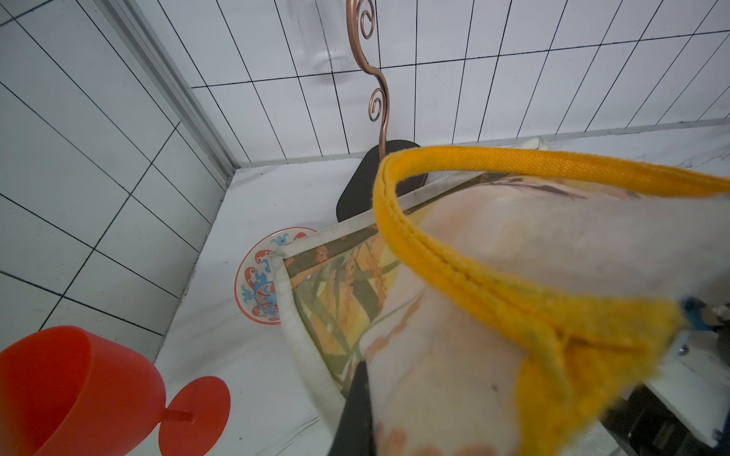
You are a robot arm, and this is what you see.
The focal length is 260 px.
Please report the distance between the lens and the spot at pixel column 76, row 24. Its depth is about 29.6 cm.
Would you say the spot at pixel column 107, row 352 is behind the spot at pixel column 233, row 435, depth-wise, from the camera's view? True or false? false
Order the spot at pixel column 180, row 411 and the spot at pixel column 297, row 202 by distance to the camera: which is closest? The spot at pixel column 180, row 411 is closer.
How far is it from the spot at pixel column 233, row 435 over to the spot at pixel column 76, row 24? It's about 46.6 cm.
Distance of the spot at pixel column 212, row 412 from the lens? Somewhere near 27.3 cm.
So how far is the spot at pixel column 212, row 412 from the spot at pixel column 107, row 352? ~14.8 cm
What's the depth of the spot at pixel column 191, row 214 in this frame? The spot at pixel column 191, row 214 sits about 43.9 cm away.
